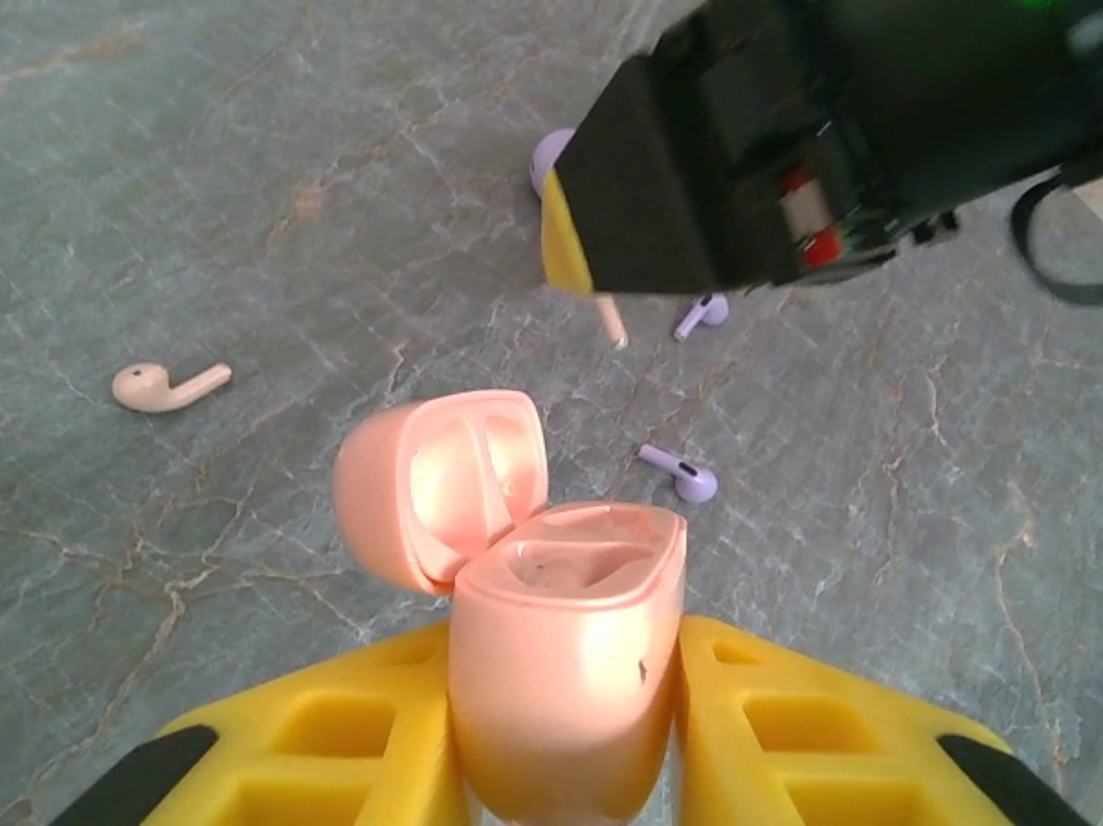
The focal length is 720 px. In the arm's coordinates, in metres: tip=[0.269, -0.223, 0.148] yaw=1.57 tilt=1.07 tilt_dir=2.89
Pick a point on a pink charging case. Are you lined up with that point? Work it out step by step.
Pink charging case: at (564, 663)
Going straight down, the gripper lands at: (572, 654)
Gap right in the image ≈ -0.013 m
Gap up in the image ≈ -0.008 m
Image right, in the arm's axes = (cos(yaw), sin(yaw)) = (cos(1.57), sin(1.57)) = (0.001, 1.000)
Image up, in the arm's axes = (-sin(yaw), cos(yaw)) = (-1.000, 0.001)
Move = gap right · image right + gap up · image up = -0.013 · (0.001, 1.000) + (-0.008) · (-1.000, 0.001) = (0.008, -0.013) m
Target = tip + move = (0.269, -0.223) + (0.008, -0.013) = (0.277, -0.236) m
Length of the move = √(0.008² + (-0.013)²) = 0.015 m
Lined up (within 0.02 m)? 0.015 < 0.02, so yes
